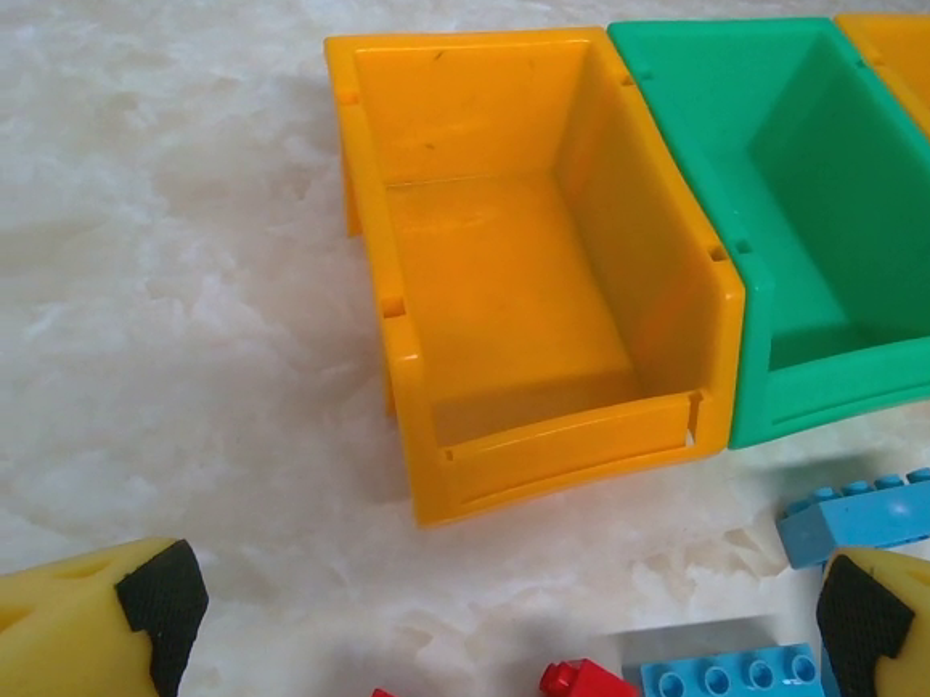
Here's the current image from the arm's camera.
Where is the green bin at (819, 227) left-right relative to the gripper fingers, and how far? Write numbers in words.
Right: one hundred fifty-nine millimetres.
How far ahead, along the approach direction, is the green bin at (819, 227) from the gripper fingers? Write numbers in words.
Two hundred forty-six millimetres.
